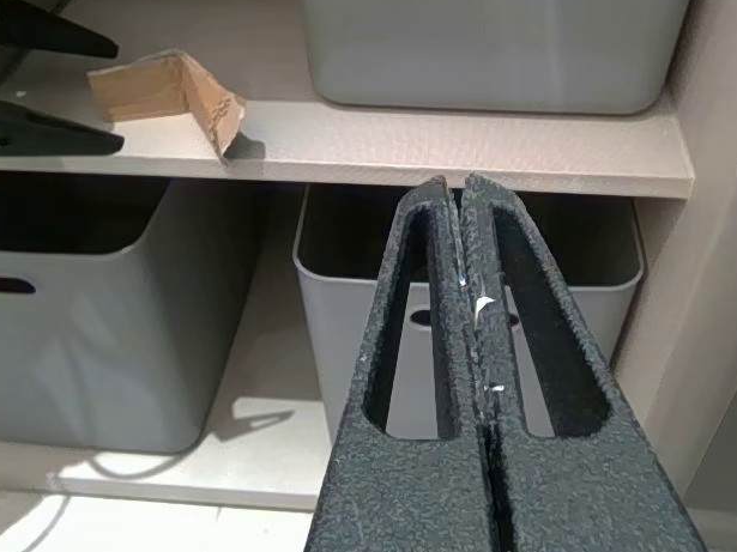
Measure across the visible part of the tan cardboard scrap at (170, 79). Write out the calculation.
Actual size: about 4.7 cm
Edges: (158, 117), (180, 51)
Size in pixels = sqrt((180 - 158)^2 + (117 - 51)^2) = 70 px
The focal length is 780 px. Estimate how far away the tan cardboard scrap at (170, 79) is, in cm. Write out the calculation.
Depth = focal length * actual size / size in pixels = 780 * 4.7 / 70 = 52.4 cm
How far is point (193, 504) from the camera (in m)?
0.78
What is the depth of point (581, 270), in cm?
67.4
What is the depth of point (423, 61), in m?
0.49
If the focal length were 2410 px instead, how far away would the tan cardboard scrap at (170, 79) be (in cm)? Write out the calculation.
Depth = focal length * actual size / size in pixels = 2410 * 4.7 / 70 = 161.8 cm
